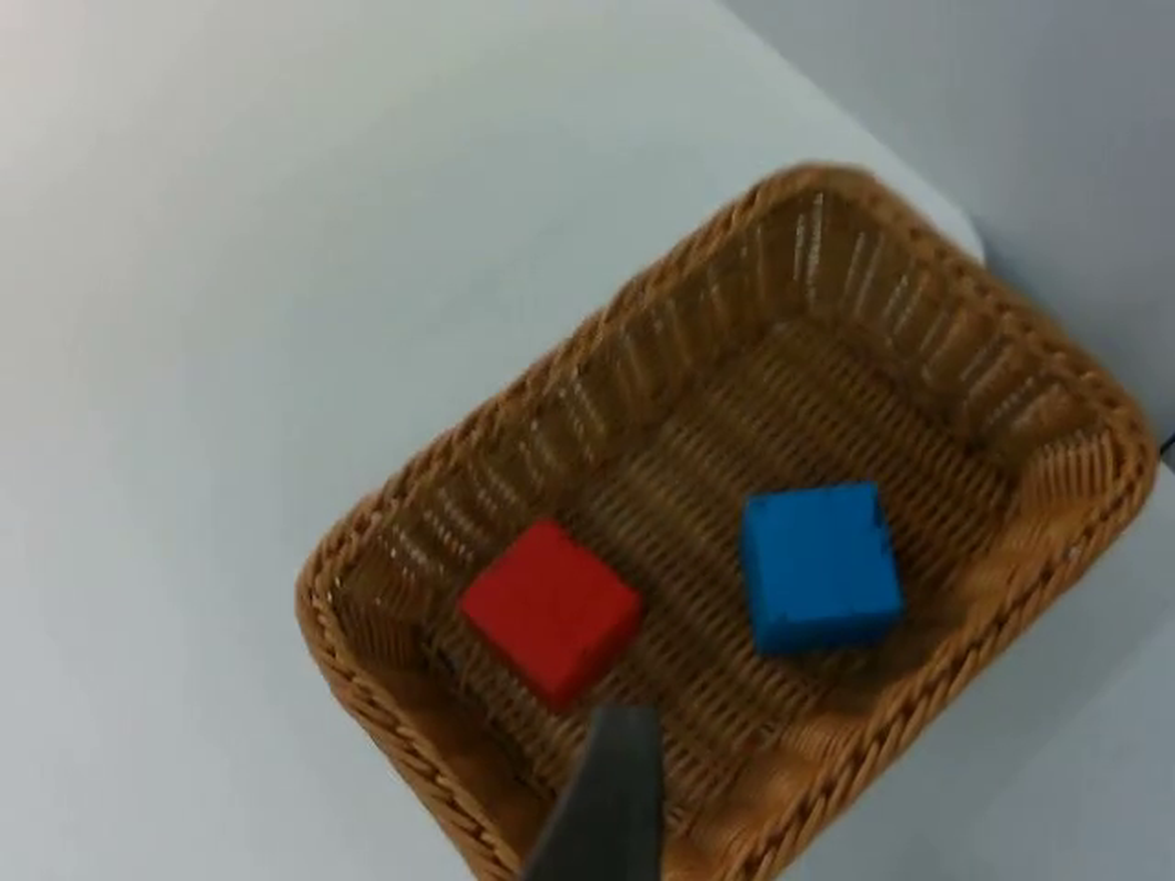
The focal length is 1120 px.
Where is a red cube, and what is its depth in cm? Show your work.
Location: (548, 612)
Opposite edges: (503, 555), (609, 666)
Apparent span = sqrt((609 - 503)^2 + (666 - 555)^2) = 153 px
True span: about 6.0 cm
Distance = focal length * true span / apparent span = 1120 * 6.0 / 153 = 43.9 cm
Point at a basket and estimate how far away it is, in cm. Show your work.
Location: (1029, 461)
Opposite edges: (427, 809), (1024, 301)
Apparent span = sqrt((1024 - 427)^2 + (809 - 301)^2) = 784 px
True span: about 29.6 cm
Distance = focal length * true span / apparent span = 1120 * 29.6 / 784 = 42.3 cm
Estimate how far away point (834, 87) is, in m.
0.56
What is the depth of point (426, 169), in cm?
56.1
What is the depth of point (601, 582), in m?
0.41
